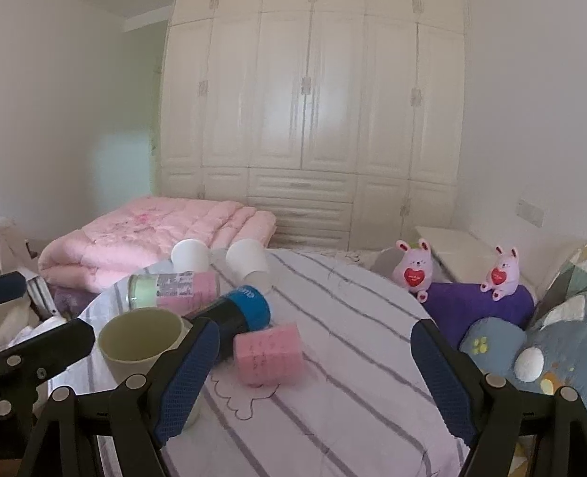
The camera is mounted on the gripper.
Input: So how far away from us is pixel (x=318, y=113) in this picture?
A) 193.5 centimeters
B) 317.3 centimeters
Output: A
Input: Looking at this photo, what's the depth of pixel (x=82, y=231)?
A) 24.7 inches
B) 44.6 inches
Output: B
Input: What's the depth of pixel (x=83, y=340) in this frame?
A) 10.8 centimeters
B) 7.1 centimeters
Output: A
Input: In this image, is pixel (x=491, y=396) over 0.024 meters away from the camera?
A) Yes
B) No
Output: A
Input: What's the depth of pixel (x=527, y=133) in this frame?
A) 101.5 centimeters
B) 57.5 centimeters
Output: A
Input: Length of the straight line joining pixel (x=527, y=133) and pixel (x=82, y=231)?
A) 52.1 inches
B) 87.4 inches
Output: B
